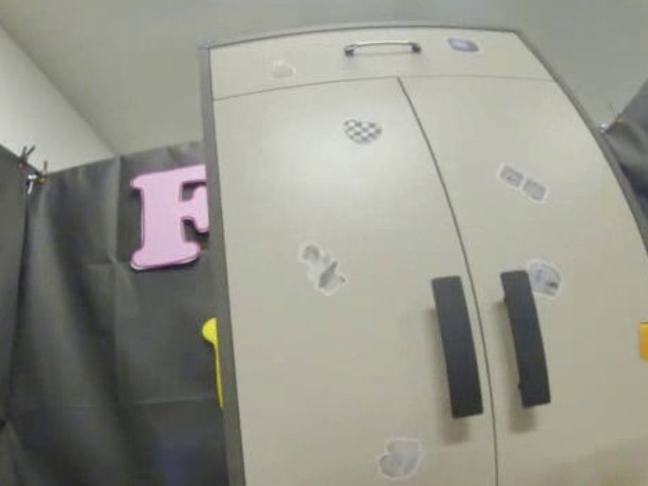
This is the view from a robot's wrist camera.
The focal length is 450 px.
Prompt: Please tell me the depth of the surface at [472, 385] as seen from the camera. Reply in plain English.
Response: Estimated at 14.6 in.

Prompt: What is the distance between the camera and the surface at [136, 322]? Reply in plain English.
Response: About 39.1 in.

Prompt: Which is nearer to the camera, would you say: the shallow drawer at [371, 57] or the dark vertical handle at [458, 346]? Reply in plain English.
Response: Closer: the dark vertical handle

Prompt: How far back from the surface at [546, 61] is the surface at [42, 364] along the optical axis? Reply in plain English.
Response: That's about 11.1 in.

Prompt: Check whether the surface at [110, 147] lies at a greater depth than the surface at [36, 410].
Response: Yes

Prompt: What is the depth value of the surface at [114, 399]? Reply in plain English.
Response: 35.1 in or so.

